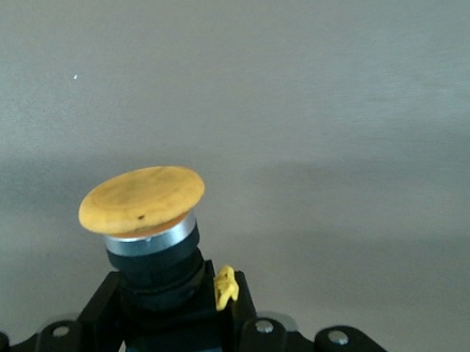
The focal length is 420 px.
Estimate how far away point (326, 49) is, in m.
0.230
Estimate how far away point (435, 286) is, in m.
0.225
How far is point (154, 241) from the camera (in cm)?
12.5
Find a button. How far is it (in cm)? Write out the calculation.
Pixel: (141, 201)
Edge pixels: (81, 222), (202, 182)
Size in the image = √((202 − 81)² + (222 − 182)²) = 127 px
Actual size ≈ 4.1 cm
Distance = focal length × actual size ÷ size in the image = 420 × 4.1 ÷ 127 = 13.6 cm
